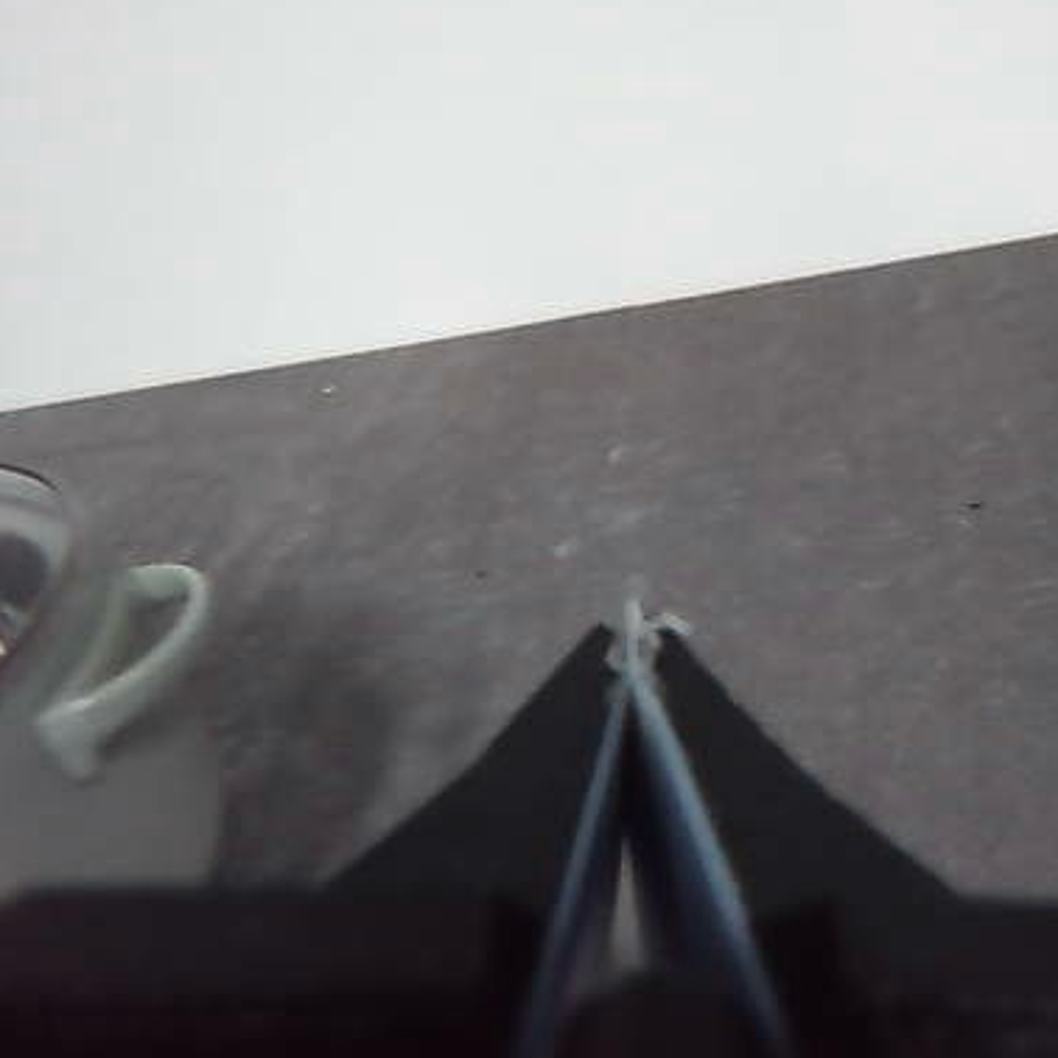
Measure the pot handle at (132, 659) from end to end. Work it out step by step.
Real size: about 7.1 cm
Opposite edges: (67, 774), (187, 565)
Apparent size = sqrt((187 - 67)^2 + (774 - 565)^2) = 241 px
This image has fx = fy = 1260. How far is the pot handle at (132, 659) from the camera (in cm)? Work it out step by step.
Depth = focal length * real size / apparent size = 1260 * 7.1 / 241 = 37.1 cm
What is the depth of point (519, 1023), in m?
0.067
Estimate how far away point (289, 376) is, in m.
0.839
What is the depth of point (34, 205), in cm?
80.5
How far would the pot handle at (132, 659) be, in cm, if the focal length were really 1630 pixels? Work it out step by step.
Depth = focal length * real size / apparent size = 1630 * 7.1 / 241 = 48.0 cm
